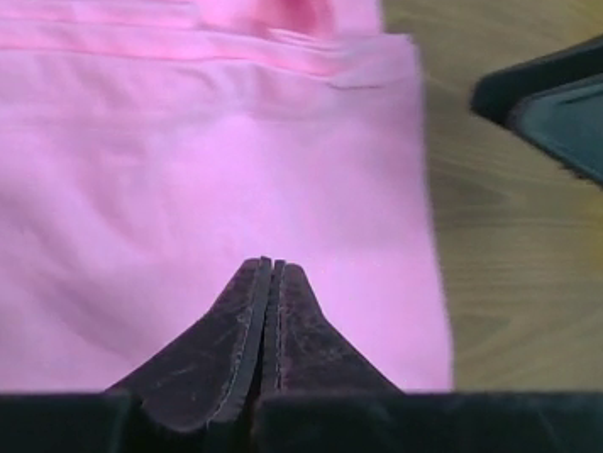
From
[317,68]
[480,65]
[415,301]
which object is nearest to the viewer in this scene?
[317,68]

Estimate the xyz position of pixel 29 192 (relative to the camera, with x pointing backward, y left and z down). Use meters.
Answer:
(-0.190, 0.079, -0.010)

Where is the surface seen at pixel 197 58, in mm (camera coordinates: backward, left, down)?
(-219, 35, -56)

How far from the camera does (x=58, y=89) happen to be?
0.191 m

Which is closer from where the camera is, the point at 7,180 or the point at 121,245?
the point at 7,180

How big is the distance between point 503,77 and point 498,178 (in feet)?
0.537

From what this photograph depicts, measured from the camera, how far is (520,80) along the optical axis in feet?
0.780

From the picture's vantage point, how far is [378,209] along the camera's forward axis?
11.75 inches

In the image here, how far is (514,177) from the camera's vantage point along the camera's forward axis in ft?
1.327

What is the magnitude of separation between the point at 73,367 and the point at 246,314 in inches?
4.44

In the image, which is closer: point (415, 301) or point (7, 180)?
point (7, 180)

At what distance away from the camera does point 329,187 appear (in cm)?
27.5

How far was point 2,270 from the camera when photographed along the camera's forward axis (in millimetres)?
186

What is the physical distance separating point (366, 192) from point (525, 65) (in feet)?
0.285

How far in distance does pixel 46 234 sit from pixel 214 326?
110 mm

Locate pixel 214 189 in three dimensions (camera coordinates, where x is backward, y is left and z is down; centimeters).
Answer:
(-23.3, 3.1, -1.3)

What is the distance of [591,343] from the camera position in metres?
0.480

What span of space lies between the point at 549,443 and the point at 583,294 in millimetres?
478

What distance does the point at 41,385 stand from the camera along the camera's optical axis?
19.3cm

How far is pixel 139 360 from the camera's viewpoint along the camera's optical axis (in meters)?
0.212

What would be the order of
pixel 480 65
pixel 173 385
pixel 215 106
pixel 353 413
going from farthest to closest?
pixel 480 65 → pixel 215 106 → pixel 173 385 → pixel 353 413

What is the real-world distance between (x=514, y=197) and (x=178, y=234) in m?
0.250

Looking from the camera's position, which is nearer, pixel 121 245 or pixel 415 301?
pixel 121 245
